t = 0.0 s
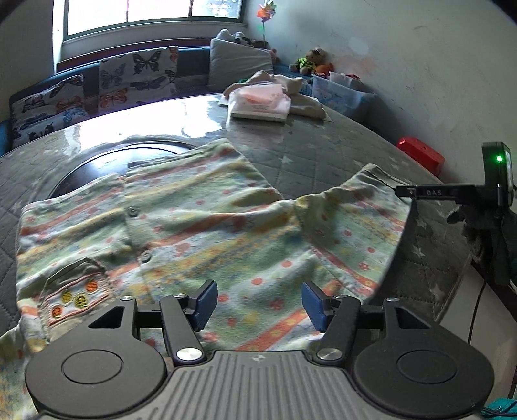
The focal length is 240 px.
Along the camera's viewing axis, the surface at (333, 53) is 1570 millimetres out.
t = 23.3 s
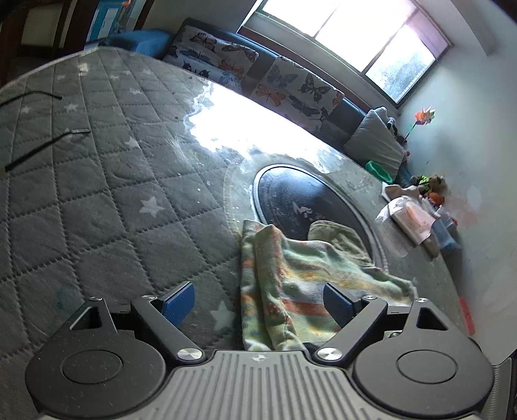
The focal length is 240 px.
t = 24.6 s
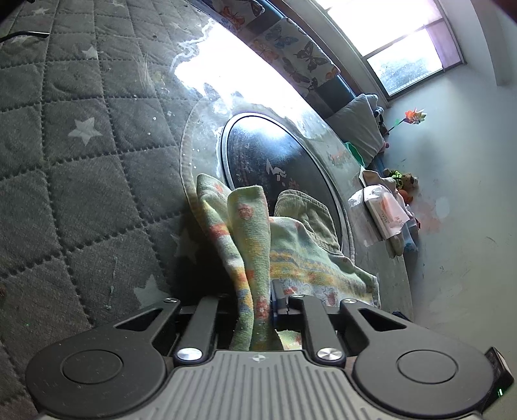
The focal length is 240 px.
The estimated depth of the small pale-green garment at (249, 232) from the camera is 141 millimetres.
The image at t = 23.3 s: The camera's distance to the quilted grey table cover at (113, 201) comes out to 194 millimetres.
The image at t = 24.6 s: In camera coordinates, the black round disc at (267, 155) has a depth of 290 millimetres.
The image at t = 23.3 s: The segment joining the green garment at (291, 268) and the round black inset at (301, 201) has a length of 163 millimetres.
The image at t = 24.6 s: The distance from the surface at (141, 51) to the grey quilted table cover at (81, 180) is 177 millimetres.
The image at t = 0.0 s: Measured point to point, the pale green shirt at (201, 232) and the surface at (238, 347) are 121 millimetres apart.
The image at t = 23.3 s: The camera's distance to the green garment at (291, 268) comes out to 231 millimetres.
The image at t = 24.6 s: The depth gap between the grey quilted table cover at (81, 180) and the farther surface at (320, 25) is 1625 millimetres.
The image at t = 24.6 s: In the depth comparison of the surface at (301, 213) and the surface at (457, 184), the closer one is the surface at (301, 213).
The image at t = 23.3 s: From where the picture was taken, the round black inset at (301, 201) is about 368 millimetres away.
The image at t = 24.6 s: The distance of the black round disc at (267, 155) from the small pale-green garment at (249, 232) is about 176 millimetres.
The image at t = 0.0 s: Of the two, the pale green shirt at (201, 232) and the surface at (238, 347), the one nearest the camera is the surface at (238, 347).
